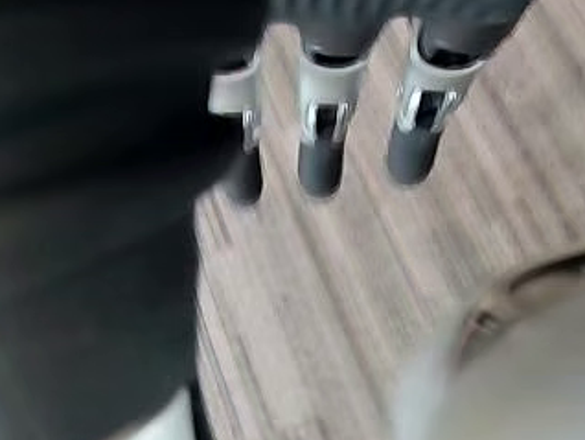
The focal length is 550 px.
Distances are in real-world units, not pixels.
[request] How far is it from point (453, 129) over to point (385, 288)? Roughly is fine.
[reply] 18 cm
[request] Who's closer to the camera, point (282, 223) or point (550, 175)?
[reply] Point (550, 175)
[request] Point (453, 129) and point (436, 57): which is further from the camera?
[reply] Point (453, 129)
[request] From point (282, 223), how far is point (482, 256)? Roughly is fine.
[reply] 23 cm
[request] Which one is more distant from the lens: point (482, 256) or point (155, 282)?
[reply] Point (482, 256)
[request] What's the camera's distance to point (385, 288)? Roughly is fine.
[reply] 61 cm
